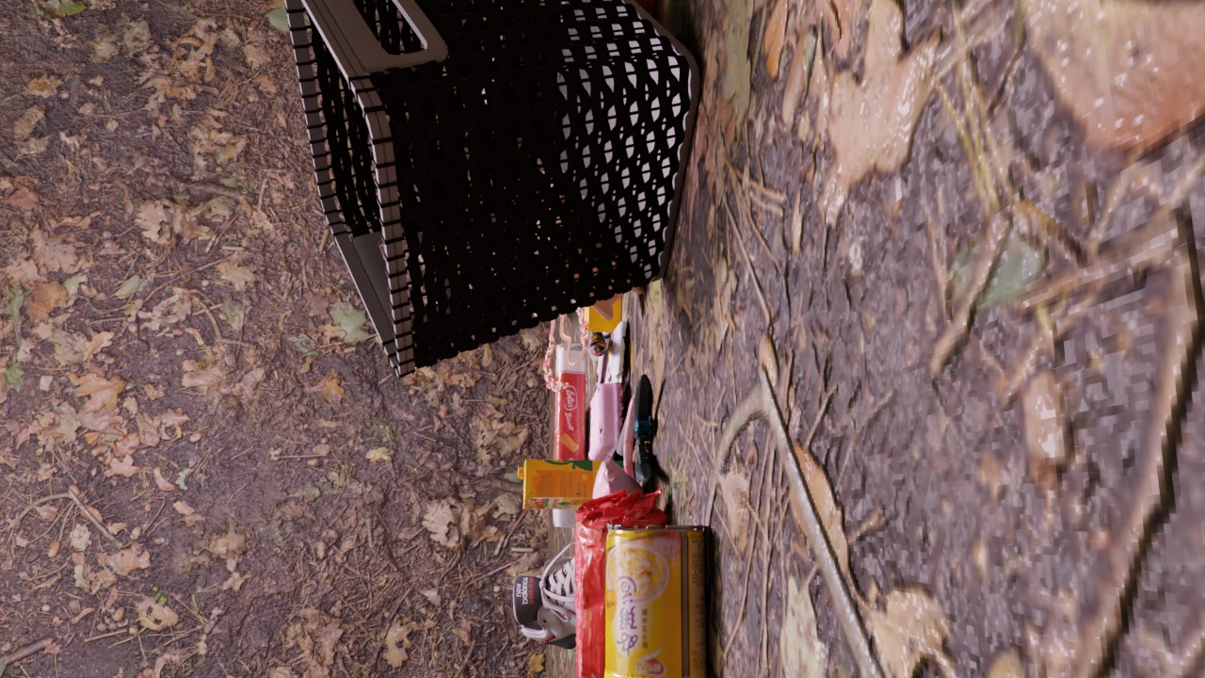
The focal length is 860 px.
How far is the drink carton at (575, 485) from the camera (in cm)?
92.8
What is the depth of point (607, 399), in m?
1.032
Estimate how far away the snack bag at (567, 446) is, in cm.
107.3
